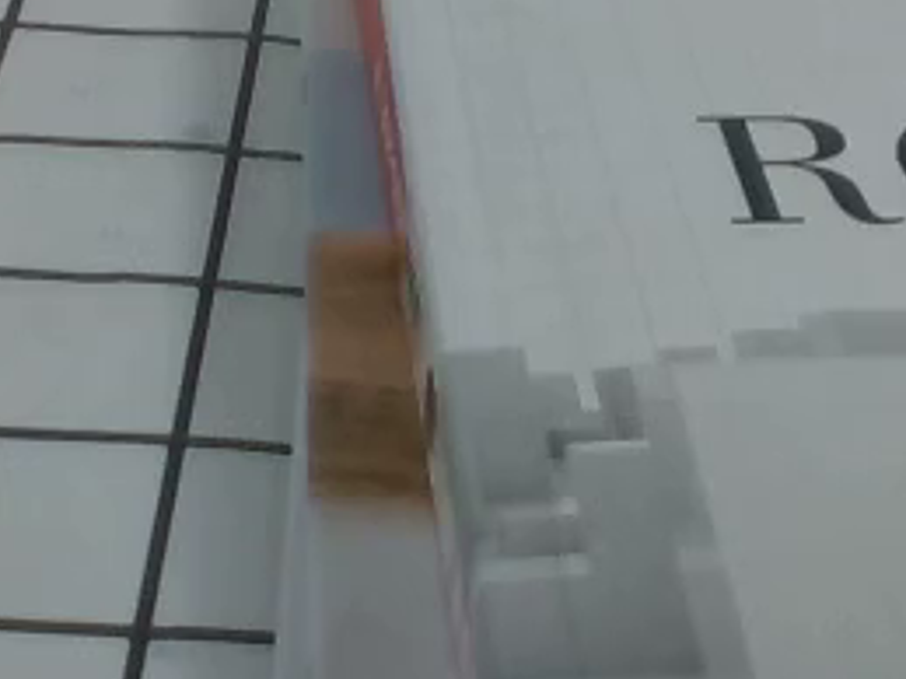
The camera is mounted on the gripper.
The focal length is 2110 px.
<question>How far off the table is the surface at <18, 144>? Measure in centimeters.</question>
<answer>0.0 centimetres</answer>
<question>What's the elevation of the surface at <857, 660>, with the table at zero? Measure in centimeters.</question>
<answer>4.9 centimetres</answer>
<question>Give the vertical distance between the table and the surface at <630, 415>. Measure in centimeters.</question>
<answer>4.9 centimetres</answer>
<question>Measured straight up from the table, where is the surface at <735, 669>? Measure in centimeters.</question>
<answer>4.9 centimetres</answer>
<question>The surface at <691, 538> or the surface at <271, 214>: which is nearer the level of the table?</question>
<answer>The surface at <271, 214></answer>
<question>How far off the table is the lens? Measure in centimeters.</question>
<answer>21.9 centimetres</answer>
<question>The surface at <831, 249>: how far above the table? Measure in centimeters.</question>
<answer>4.9 centimetres</answer>
